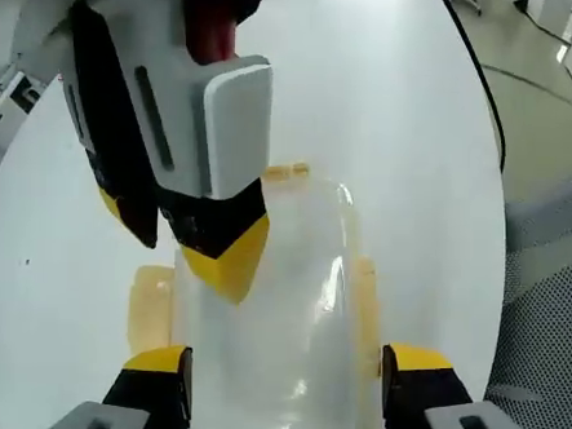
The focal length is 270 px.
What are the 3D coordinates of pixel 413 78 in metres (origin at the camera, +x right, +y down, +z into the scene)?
(0.150, -0.165, 0.272)

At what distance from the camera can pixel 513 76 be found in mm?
1192

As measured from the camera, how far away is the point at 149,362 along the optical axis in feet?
0.26

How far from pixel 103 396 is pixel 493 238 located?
0.41 meters

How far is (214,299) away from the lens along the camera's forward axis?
21.2 centimetres

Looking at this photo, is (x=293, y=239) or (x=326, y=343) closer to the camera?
(x=326, y=343)

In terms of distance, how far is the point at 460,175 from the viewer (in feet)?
0.70

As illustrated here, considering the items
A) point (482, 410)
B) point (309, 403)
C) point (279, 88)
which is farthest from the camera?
point (279, 88)

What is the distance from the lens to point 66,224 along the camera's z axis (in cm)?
29.3

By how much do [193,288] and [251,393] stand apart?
9.9 centimetres

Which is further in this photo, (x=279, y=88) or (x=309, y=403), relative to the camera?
(x=279, y=88)

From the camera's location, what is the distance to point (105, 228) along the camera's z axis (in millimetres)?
270

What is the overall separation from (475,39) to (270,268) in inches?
90.15

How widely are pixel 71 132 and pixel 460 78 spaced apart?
2.143 ft

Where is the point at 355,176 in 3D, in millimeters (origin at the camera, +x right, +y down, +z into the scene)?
(61, -34, 233)

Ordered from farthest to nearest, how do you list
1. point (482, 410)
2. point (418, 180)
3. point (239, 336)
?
point (418, 180) → point (239, 336) → point (482, 410)

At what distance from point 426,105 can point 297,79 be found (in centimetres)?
15.3

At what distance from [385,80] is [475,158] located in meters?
0.14

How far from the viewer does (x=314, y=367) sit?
6.97 inches

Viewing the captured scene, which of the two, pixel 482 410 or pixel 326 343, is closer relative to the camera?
pixel 482 410

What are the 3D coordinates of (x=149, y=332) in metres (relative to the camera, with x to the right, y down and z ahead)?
(-0.126, 0.106, 0.210)

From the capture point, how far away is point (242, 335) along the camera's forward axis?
0.645 feet

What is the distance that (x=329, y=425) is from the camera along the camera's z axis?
0.510 feet
